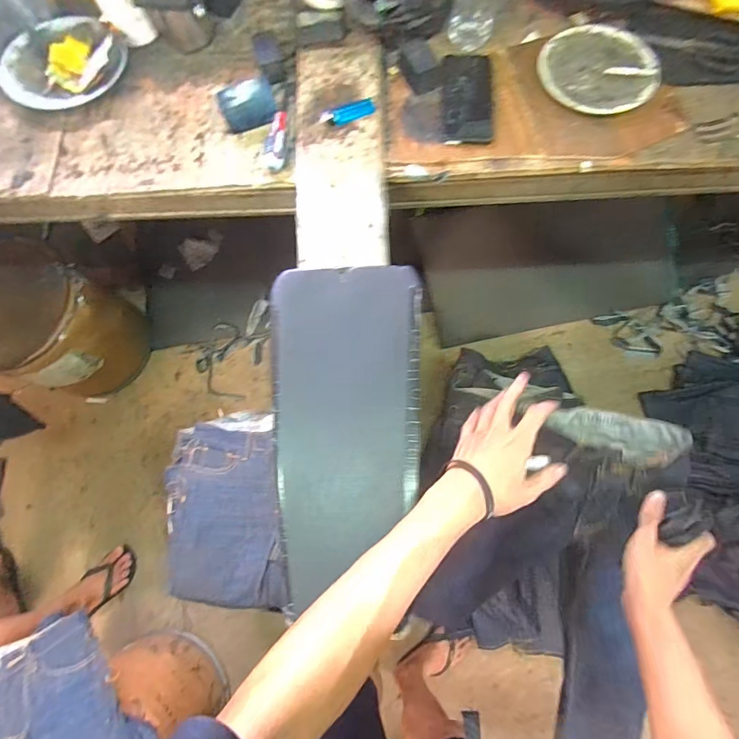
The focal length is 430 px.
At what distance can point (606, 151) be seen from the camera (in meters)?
0.635

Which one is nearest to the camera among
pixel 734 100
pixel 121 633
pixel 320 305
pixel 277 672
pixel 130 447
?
pixel 277 672

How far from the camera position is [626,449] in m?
0.708

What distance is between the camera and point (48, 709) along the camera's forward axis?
0.805m

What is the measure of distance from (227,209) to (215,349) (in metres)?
0.818

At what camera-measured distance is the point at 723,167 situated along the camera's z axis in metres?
0.658

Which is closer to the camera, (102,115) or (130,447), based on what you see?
(102,115)

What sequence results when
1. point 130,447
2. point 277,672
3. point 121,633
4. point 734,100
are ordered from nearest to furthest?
point 277,672 → point 734,100 → point 121,633 → point 130,447

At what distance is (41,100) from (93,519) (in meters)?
1.160

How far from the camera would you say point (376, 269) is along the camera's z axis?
56.7 cm

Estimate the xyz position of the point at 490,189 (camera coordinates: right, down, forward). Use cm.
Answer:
(19.6, -29.2, 68.9)

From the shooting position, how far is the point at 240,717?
290 millimetres

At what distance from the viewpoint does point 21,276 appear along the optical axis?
3.776ft

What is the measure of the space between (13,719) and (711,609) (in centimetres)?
168.7

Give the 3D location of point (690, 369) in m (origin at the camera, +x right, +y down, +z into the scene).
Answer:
(1.045, 0.001, 1.386)

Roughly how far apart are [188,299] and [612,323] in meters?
1.479

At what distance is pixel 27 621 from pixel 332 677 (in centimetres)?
118.1

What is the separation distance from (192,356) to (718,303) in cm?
179.2

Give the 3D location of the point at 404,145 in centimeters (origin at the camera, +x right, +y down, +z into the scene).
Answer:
(5.4, -34.5, 65.5)

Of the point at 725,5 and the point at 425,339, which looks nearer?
the point at 725,5

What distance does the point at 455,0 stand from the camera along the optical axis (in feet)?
2.267

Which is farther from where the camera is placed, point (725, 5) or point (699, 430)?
point (699, 430)

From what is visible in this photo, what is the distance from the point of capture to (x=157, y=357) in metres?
1.449
